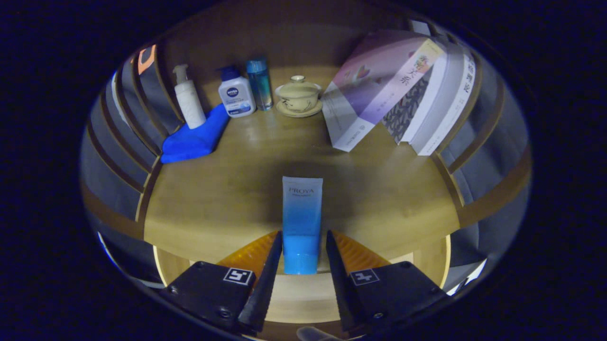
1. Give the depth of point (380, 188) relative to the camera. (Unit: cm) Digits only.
17.8
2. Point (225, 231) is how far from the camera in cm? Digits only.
14.6
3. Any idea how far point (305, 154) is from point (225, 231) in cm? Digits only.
15.6
